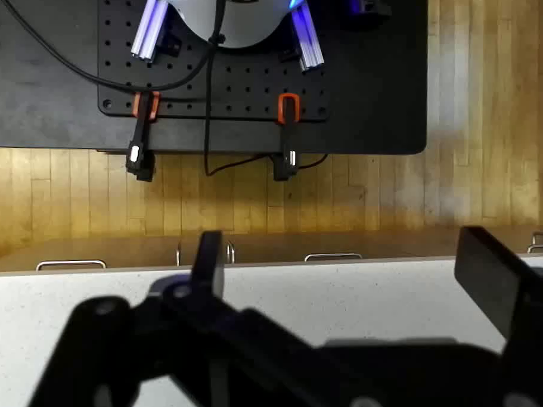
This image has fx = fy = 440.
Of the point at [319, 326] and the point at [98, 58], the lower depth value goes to the point at [98, 58].
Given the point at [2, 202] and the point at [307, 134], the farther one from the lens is the point at [2, 202].
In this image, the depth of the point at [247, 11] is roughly 0.52 m.
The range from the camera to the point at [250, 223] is 1.41 m.
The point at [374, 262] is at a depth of 0.66 m.
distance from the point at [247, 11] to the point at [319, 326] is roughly 0.44 m
